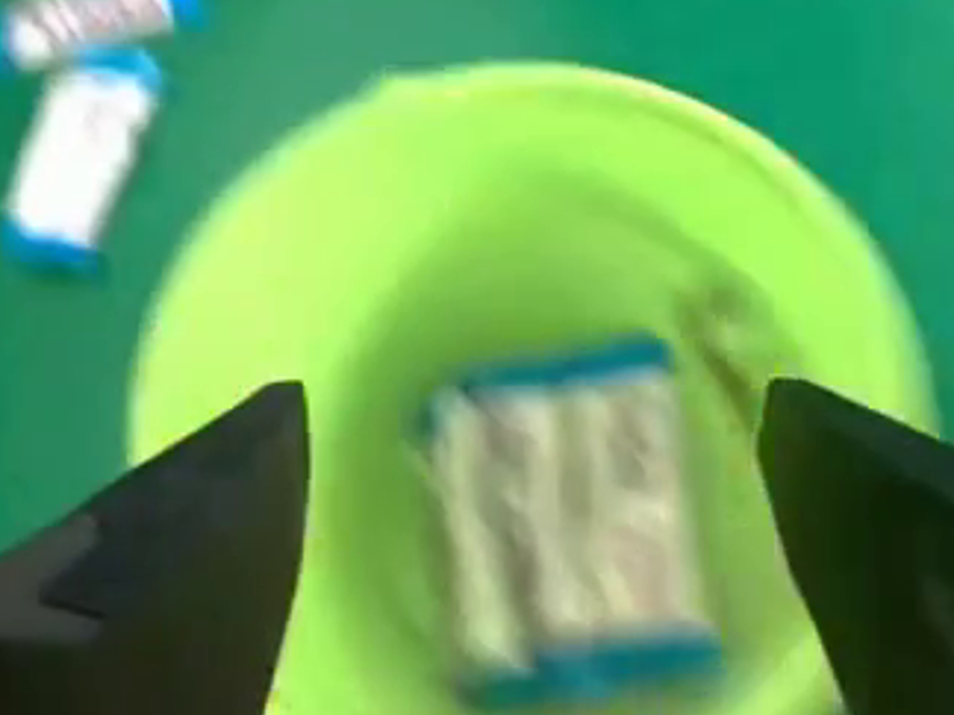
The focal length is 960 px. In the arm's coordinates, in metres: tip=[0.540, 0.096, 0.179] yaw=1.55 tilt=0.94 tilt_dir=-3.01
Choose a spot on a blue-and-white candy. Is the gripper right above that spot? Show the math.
Blue-and-white candy: at (569, 519)
Spot straight below the gripper: (639, 662)
Error right in the image ≈ -0.015 m
Error up in the image ≈ 0.037 m
Image right, in the arm's axes = (cos(yaw), sin(yaw)) = (cos(1.55), sin(1.55)) = (0.021, 1.000)
Image up, in the arm's axes = (-sin(yaw), cos(yaw)) = (-1.000, 0.021)
Move = error right * image right + error up * image up = -0.015 * (0.021, 1.000) + 0.037 * (-1.000, 0.021) = (-0.037, -0.014) m
New position = tip + move = (0.540, 0.096) + (-0.037, -0.014) = (0.503, 0.082) m
Distance to move = sqrt((-0.037)^2 + (-0.014)^2) = 0.040 m
Lined up (within 0.02 m)? 0.040 >= 0.02, so no
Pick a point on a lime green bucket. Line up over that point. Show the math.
Lime green bucket: at (519, 228)
Spot straight below the gripper: (639, 662)
Error right in the image ≈ -0.018 m
Error up in the image ≈ 0.101 m
Image right, in the arm's axes = (cos(yaw), sin(yaw)) = (cos(1.55), sin(1.55)) = (0.021, 1.000)
Image up, in the arm's axes = (-sin(yaw), cos(yaw)) = (-1.000, 0.021)
Move = error right * image right + error up * image up = -0.018 * (0.021, 1.000) + 0.101 * (-1.000, 0.021) = (-0.101, -0.016) m
New position = tip + move = (0.540, 0.096) + (-0.101, -0.016) = (0.439, 0.080) m
Distance to move = sqrt((-0.101)^2 + (-0.016)^2) = 0.102 m
Lined up before the move (within 0.02 m)? 0.102 >= 0.02, so no
